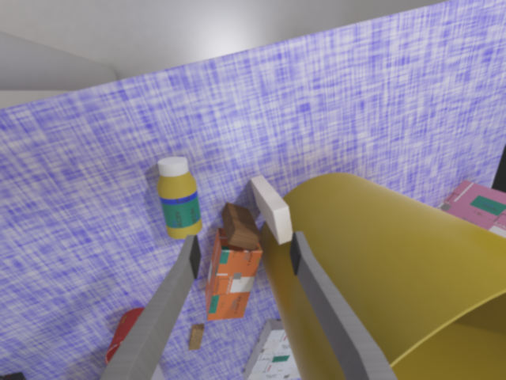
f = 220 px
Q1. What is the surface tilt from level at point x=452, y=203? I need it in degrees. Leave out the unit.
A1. 90

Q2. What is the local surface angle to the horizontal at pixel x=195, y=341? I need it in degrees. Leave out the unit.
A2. 1

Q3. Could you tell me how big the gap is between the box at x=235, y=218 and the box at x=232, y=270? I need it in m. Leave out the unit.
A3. 0.015

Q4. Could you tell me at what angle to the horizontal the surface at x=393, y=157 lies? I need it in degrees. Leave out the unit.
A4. 0

